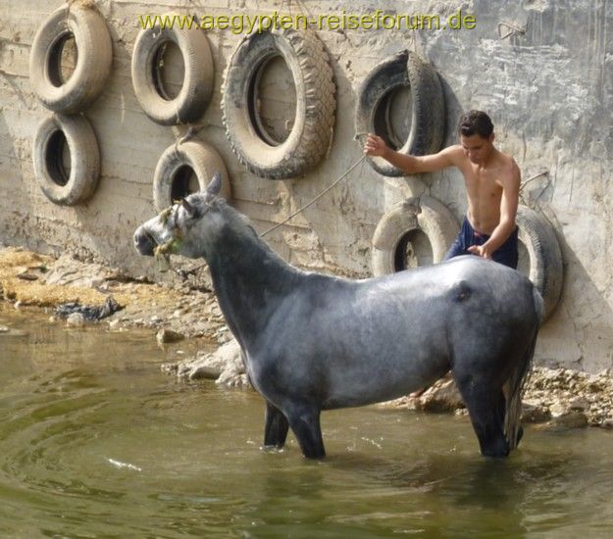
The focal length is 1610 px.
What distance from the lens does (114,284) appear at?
1428 centimetres

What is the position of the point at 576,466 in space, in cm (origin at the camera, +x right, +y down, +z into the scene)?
(156, 114, 930)

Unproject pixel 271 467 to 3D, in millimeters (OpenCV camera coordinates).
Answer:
(-204, 1148, 9281)

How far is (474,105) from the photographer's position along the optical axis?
37.2ft

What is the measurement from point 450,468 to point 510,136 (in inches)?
110

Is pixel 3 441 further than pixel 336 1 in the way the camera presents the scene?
No

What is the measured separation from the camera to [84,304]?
13.9 meters

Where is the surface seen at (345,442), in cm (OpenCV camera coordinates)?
(24, 106, 987)

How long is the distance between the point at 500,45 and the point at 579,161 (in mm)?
1033

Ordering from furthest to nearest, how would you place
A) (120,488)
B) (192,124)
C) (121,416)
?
1. (192,124)
2. (121,416)
3. (120,488)

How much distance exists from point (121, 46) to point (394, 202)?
3.57 metres

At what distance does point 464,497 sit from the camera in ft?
28.6

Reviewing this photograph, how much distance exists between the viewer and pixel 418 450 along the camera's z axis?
973 centimetres

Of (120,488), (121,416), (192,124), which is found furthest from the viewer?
(192,124)

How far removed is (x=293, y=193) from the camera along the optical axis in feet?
42.1

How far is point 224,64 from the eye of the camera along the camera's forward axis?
13312 millimetres

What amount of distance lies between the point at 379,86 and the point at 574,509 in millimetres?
4370

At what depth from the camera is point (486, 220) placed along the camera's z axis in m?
9.80

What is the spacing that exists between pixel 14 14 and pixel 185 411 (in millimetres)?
6104

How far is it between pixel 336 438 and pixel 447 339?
4.21ft

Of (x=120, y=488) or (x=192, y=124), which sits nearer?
(x=120, y=488)

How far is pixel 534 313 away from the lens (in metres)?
9.06
